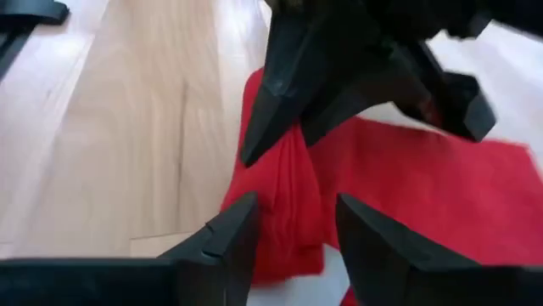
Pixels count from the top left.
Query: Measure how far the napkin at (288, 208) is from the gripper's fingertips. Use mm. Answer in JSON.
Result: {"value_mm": 6}
